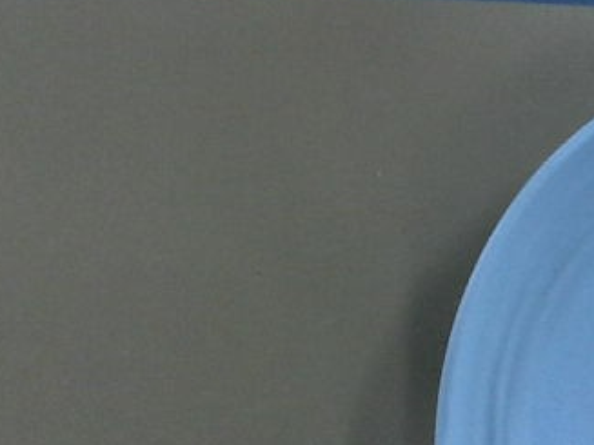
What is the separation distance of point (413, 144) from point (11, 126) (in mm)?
104

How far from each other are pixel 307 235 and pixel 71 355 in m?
0.066

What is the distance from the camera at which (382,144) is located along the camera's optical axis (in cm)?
22.7

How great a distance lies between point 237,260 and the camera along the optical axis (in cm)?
22.4

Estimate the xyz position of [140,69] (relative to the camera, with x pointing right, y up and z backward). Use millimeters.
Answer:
(-41, 41, -229)

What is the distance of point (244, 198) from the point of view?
0.225 m

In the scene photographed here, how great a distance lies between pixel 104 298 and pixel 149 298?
0.037 feet

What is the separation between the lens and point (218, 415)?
21.9cm

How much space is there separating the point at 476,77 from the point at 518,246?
0.054 meters

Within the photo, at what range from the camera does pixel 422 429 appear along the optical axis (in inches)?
8.64

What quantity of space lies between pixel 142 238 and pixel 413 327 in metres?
0.074

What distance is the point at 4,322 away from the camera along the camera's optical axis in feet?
0.727

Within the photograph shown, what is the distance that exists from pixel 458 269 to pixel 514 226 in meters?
0.029

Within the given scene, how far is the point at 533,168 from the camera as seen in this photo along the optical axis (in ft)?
0.745

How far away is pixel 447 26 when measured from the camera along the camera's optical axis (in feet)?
0.758

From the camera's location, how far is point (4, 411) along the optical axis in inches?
8.63

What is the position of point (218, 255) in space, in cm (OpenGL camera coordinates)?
(-2.0, -0.8, -22.4)

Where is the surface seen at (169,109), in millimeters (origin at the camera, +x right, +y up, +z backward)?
(-33, 30, -228)
